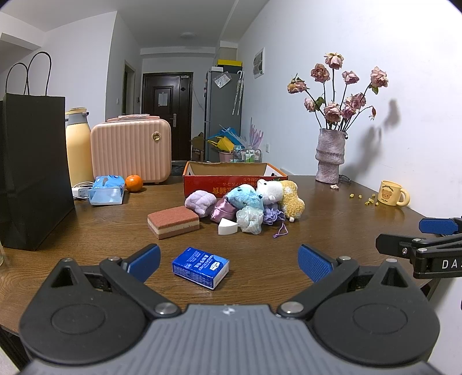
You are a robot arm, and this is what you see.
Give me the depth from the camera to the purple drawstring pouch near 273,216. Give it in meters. about 0.485 meters
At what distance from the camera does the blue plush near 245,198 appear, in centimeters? about 47.0 centimeters
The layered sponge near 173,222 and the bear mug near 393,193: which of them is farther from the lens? the bear mug
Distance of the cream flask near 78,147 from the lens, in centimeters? about 64.8 centimeters
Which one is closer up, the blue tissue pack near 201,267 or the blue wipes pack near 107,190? the blue tissue pack
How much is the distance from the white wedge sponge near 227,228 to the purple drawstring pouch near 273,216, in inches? about 4.4 inches
